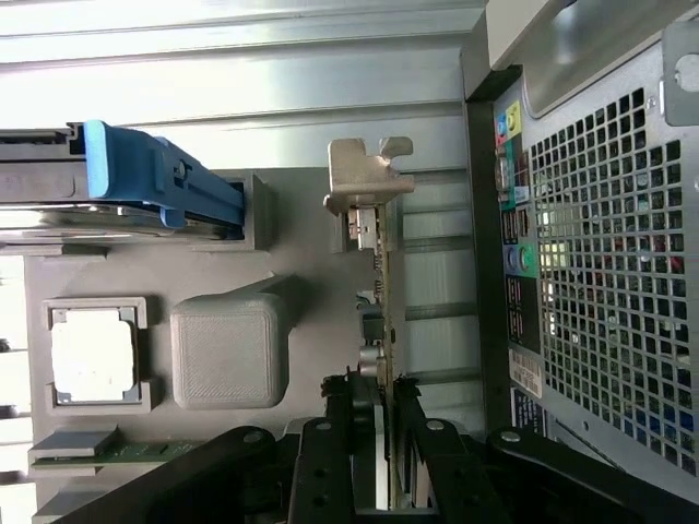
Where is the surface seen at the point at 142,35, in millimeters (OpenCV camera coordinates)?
(-119, -135, 247)

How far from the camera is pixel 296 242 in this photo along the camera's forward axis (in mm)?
249

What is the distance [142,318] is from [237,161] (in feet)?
0.341

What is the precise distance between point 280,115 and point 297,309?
11.3cm

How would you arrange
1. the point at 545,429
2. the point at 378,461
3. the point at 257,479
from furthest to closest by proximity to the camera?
1. the point at 545,429
2. the point at 378,461
3. the point at 257,479

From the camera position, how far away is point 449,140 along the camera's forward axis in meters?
0.251

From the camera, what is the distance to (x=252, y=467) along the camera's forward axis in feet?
0.313

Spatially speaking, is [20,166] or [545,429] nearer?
[20,166]

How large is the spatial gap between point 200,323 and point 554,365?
15.7 centimetres

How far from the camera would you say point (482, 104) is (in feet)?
0.762

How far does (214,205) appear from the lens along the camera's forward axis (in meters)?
0.164

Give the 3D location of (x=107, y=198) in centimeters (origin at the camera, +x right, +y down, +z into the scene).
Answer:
(-5.1, -1.5, 9.1)

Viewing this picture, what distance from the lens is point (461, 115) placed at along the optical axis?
25.0 centimetres

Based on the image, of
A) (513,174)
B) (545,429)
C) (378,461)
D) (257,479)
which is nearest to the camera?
(257,479)

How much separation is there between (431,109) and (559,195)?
0.104 meters

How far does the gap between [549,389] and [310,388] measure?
0.421ft

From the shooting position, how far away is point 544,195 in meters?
0.186

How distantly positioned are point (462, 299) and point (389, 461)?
0.476 feet

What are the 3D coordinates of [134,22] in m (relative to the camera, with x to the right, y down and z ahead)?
(-0.124, -0.142, 0.247)

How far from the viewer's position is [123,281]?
0.246 m

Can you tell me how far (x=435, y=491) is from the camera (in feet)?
0.254

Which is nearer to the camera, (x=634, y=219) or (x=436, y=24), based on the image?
(x=634, y=219)

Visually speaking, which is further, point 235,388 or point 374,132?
point 374,132
